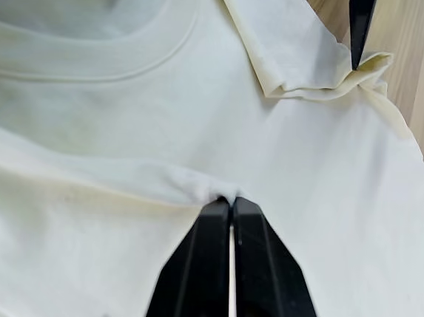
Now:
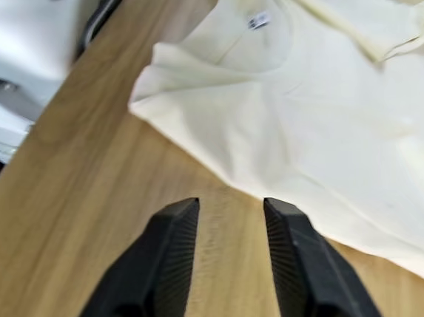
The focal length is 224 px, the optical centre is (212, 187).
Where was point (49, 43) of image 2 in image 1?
out of view
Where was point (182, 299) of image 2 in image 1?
on the gripper
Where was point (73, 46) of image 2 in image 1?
out of view
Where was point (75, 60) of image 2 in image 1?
out of view
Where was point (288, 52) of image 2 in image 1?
[149, 57]
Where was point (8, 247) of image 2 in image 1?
out of view
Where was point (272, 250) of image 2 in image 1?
on the gripper
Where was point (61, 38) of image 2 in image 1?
out of view
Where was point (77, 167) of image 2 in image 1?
out of view
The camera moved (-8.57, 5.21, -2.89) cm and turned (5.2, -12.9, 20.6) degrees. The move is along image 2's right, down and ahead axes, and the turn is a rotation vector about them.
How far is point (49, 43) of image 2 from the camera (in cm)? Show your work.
In image 1: out of view, so can't triangulate
Depth ≈ 12.7 cm
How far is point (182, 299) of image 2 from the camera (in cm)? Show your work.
In image 1: it moves with the camera, so can't triangulate
Depth ≈ 7.7 cm
